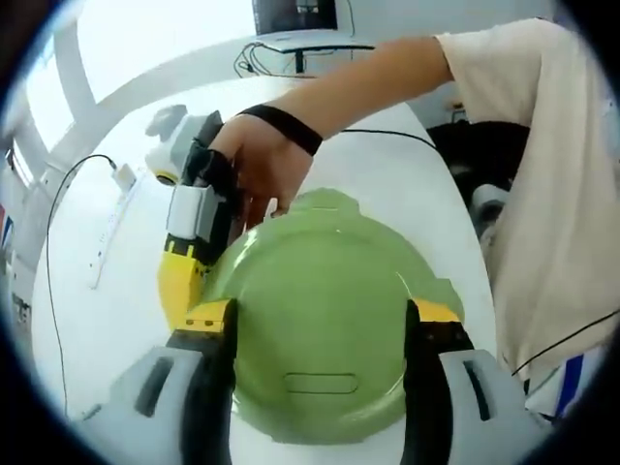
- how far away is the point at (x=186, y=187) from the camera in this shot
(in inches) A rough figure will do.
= 4
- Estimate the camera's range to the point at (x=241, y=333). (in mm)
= 100
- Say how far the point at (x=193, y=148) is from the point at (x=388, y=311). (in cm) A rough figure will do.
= 17
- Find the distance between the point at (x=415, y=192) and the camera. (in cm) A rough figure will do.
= 26
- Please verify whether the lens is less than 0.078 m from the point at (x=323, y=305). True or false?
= False
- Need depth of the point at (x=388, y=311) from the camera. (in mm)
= 105
